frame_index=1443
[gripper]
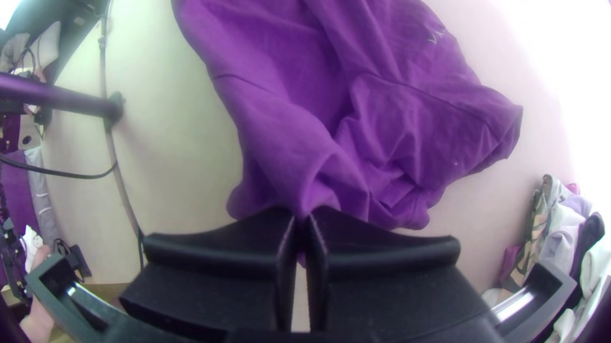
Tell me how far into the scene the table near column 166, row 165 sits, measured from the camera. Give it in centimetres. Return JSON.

{"estimate_cm": 23.2}

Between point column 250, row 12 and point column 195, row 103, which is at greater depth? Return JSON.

{"estimate": "point column 195, row 103"}

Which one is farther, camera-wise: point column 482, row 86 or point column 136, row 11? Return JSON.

{"estimate": "point column 136, row 11"}

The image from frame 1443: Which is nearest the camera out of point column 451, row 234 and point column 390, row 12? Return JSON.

{"estimate": "point column 390, row 12"}

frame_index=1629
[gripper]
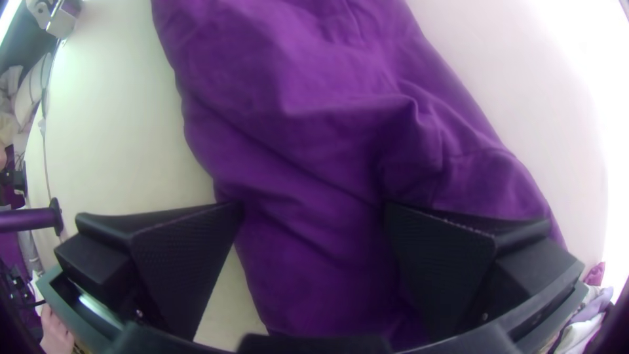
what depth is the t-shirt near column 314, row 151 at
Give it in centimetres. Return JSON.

{"estimate_cm": 8.9}

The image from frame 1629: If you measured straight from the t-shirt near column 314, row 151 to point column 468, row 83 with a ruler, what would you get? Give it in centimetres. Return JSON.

{"estimate_cm": 10.2}

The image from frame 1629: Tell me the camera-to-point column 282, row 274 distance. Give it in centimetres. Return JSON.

{"estimate_cm": 9.1}

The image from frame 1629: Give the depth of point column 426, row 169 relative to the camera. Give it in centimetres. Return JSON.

{"estimate_cm": 8.4}

